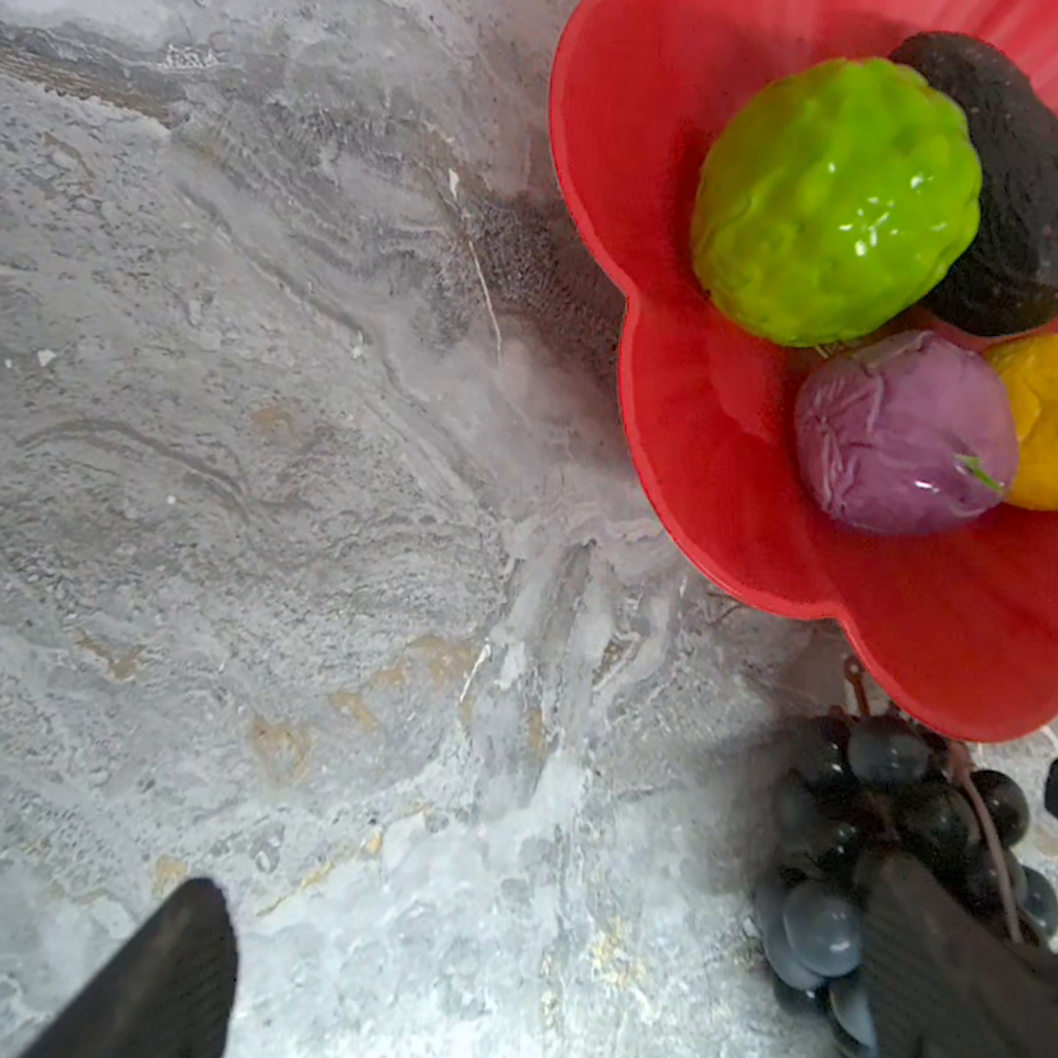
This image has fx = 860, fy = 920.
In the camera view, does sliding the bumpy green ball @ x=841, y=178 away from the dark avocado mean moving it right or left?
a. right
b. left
b.

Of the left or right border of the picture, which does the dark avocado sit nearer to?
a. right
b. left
a.

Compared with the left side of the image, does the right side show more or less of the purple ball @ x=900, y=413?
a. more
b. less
a.

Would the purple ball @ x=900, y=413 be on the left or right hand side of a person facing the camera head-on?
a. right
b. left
b.

